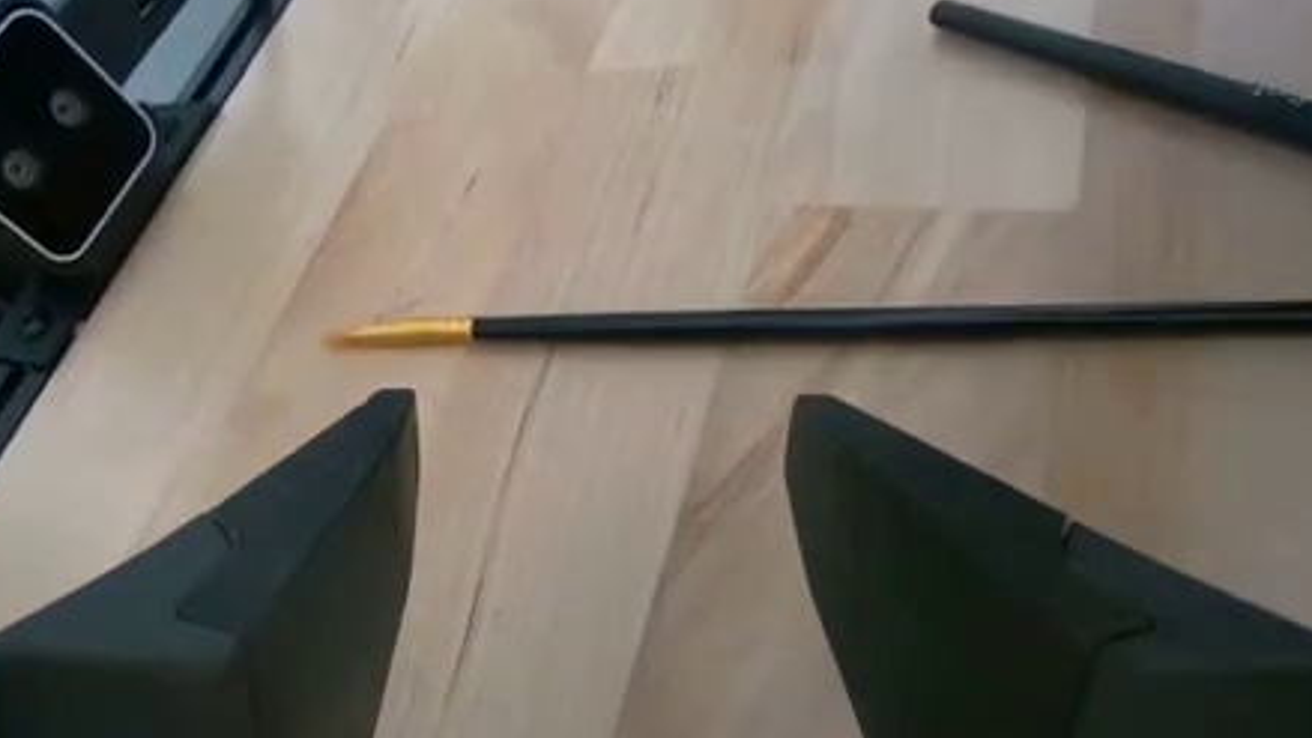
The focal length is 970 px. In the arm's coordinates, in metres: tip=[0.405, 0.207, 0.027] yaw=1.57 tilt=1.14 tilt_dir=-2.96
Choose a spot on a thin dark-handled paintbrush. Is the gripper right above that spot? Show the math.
Thin dark-handled paintbrush: at (1268, 318)
Going straight down, the gripper lands at: (689, 608)
Offset right in the image ~ 0.078 m
Offset up in the image ~ 0.022 m
Image right, in the arm's axes = (cos(yaw), sin(yaw)) = (cos(1.57), sin(1.57)) = (0.001, 1.000)
Image up, in the arm's axes = (-sin(yaw), cos(yaw)) = (-1.000, 0.001)
Move = offset right * image right + offset up * image up = 0.078 * (0.001, 1.000) + 0.022 * (-1.000, 0.001) = (-0.022, 0.078) m
Goal = tip + move = (0.405, 0.207) + (-0.022, 0.078) = (0.383, 0.285) m
Distance to move = sqrt((-0.022)**2 + 0.078**2) = 0.081 m
Lined up (within 0.02 m)? 0.081 >= 0.02, so no
